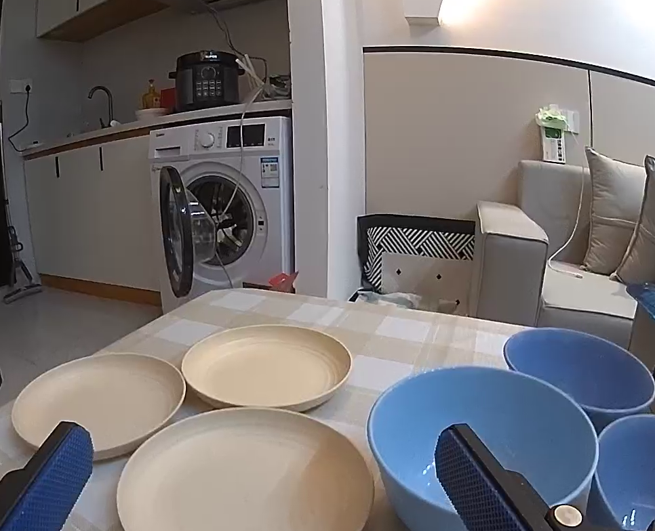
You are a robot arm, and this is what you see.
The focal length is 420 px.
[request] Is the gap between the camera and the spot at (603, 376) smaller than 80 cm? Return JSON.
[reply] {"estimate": true}
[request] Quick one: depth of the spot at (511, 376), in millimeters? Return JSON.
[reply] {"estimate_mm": 314}
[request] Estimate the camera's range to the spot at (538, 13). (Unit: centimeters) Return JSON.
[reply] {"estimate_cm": 145.7}
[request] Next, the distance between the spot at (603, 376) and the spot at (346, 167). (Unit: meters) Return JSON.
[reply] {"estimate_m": 1.335}
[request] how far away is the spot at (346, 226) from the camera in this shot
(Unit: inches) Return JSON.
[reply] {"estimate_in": 65.6}
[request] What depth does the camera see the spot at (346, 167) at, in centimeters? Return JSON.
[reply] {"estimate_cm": 159.3}
